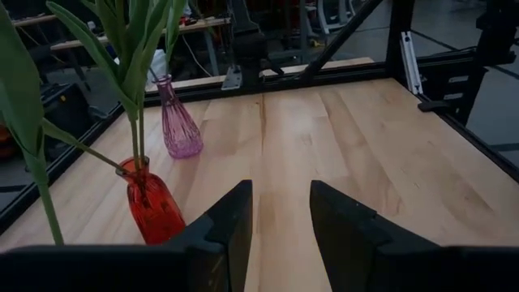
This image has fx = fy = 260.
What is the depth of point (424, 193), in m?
0.35
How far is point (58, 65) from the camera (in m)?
3.35
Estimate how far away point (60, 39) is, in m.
3.21
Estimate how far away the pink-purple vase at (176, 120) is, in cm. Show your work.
True size ≈ 14.6 cm
Edges: (162, 77), (188, 156)
Size in pixels = √((188 − 162)² + (156 − 77)²) = 83 px
Distance = focal length × true size / size in pixels = 260 × 14.6 / 83 = 45.7 cm
